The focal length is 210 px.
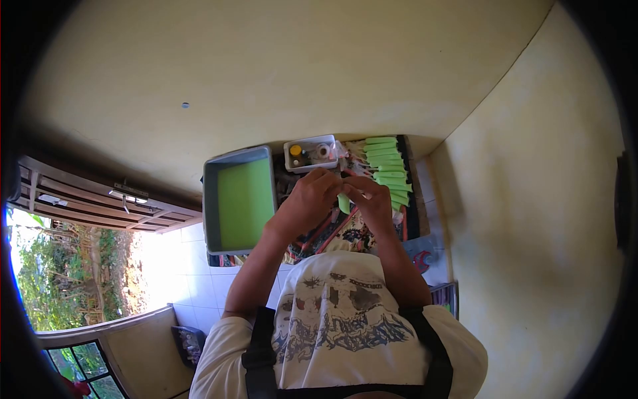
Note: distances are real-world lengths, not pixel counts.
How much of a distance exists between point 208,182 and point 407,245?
1.149m

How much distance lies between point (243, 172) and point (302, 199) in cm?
59.7

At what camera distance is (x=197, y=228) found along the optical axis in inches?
67.56

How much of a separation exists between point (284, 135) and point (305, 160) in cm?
14.1

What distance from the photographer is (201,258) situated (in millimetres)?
1586

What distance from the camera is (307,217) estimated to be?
13.17 inches

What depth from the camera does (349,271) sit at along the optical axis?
44.5 cm

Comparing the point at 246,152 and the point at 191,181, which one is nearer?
the point at 246,152

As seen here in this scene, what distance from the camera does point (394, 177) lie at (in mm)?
775

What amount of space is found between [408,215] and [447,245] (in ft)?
1.768

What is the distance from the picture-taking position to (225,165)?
83.1 centimetres

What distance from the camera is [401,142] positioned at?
83.6cm

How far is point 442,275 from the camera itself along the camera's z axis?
110.0 centimetres

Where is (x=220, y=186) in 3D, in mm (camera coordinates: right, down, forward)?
(-440, -68, 827)

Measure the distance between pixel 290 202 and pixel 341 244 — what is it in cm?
49.5

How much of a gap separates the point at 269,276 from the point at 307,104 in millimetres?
689

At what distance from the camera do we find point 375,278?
17.10 inches

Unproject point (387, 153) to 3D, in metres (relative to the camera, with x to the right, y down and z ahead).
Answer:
(0.284, -0.202, 0.817)

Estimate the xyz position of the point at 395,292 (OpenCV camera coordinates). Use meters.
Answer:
(0.170, 0.204, 0.405)
